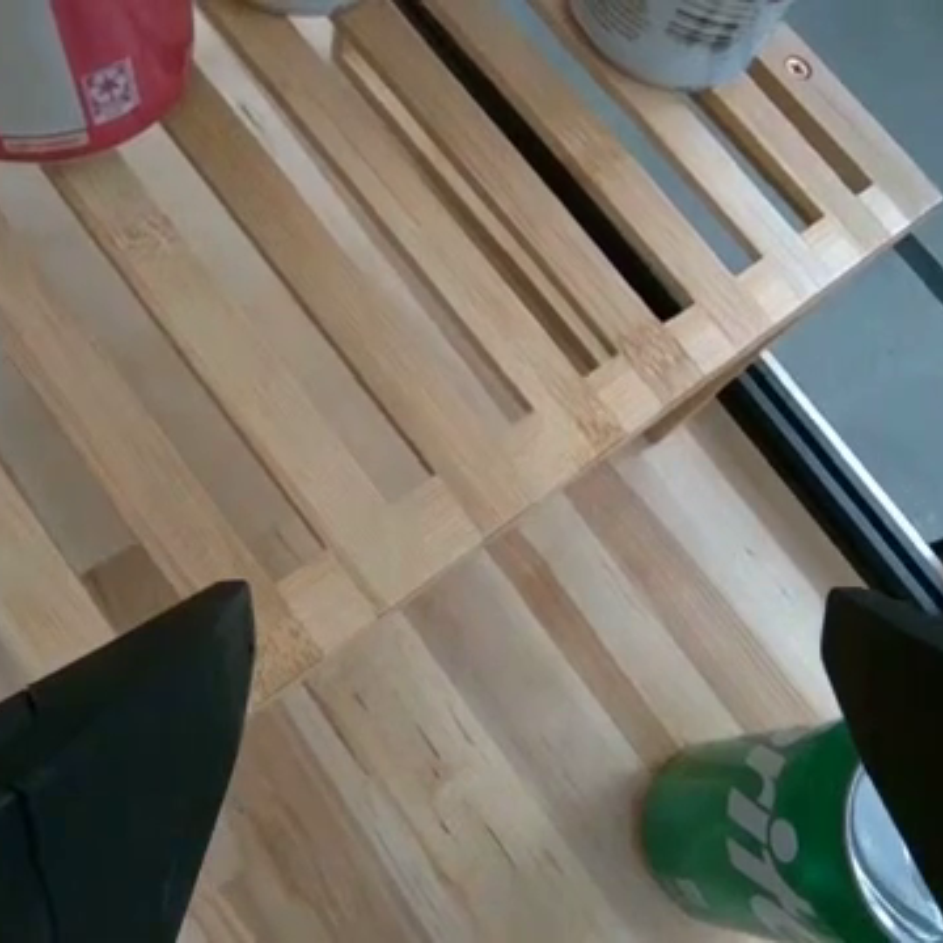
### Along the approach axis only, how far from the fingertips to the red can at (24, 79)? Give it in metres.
0.066 metres forward.

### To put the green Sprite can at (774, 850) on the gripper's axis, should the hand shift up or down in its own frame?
It's down in the gripper's frame.

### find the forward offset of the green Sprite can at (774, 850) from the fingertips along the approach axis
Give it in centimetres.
Roughly 8.7 centimetres ahead of the tips.

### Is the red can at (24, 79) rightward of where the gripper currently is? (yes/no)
No

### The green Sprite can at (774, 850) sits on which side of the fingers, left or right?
I'm going with right.

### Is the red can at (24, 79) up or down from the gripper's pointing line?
It's up in the gripper's frame.

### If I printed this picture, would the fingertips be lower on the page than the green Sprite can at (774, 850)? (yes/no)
No.

